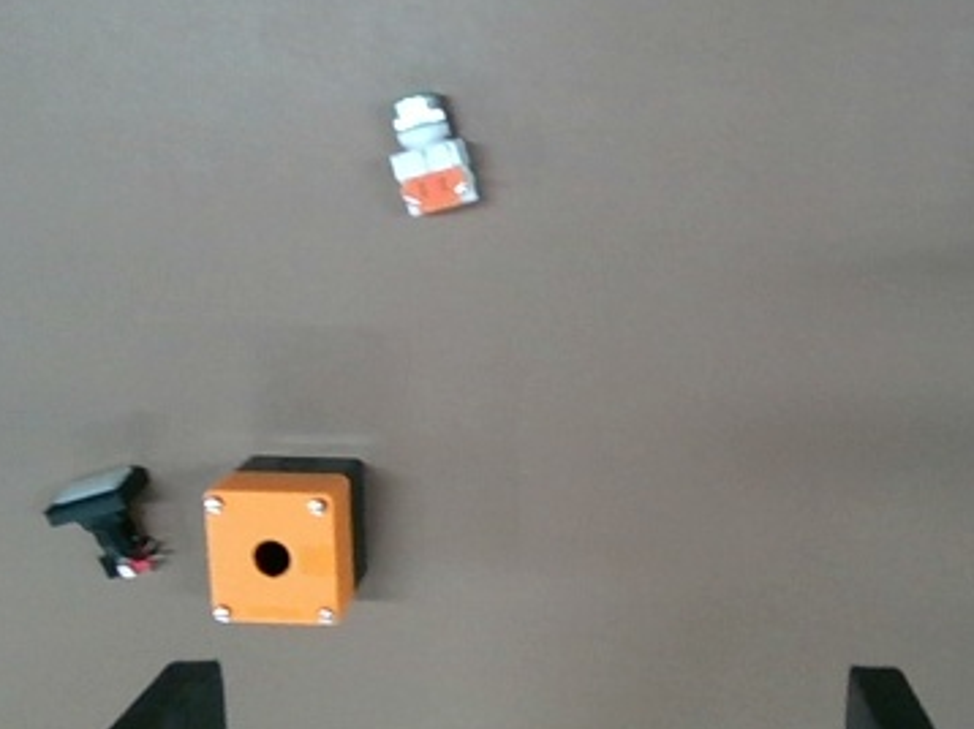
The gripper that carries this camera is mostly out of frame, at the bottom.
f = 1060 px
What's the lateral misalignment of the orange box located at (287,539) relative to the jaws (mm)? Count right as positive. -163
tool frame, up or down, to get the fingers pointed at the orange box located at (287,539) down
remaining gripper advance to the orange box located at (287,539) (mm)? 406
